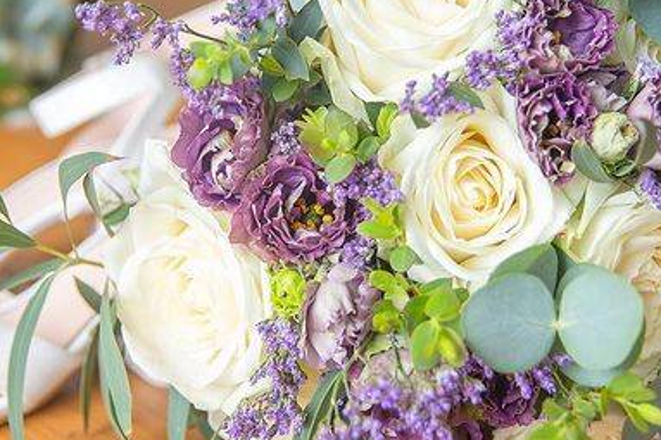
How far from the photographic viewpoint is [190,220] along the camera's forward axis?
538 mm

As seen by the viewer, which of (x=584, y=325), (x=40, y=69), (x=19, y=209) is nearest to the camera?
(x=584, y=325)

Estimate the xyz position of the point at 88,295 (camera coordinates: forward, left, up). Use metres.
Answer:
(0.60, 0.13, -0.04)

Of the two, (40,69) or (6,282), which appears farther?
(40,69)

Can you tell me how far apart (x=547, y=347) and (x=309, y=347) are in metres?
0.11

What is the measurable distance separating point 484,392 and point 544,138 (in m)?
0.11

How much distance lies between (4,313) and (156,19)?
27 cm

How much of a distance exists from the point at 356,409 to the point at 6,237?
0.62 ft

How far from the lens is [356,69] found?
51 cm

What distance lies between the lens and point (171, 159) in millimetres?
528

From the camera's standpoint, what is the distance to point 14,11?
1.19 meters

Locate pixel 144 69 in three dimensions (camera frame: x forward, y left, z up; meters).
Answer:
(0.78, 0.13, 0.11)

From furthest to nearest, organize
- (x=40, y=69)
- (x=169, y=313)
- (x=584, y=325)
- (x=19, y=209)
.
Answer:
(x=40, y=69) → (x=19, y=209) → (x=169, y=313) → (x=584, y=325)

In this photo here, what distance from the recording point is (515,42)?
1.57 feet

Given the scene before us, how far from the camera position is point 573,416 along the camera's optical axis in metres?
0.46

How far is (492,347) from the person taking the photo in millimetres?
454

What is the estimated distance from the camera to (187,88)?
0.51 metres

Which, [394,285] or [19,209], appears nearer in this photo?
[394,285]

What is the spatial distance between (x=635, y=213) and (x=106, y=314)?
258mm

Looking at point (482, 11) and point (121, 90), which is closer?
point (482, 11)

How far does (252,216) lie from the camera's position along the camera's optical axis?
19.7 inches

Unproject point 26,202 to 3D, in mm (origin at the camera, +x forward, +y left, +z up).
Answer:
(768, 207, 12)

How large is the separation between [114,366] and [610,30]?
0.28m
